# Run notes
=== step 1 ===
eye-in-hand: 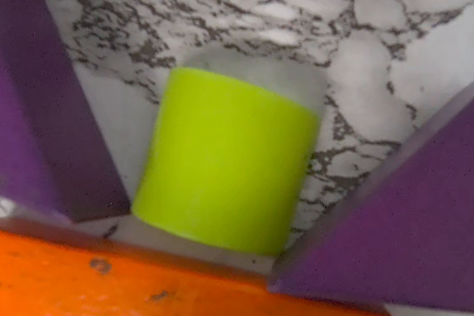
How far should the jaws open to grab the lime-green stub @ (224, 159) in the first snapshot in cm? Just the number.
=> 3
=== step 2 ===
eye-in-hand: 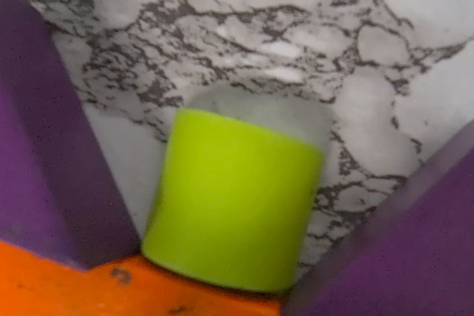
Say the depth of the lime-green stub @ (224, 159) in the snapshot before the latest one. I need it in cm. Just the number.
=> 8
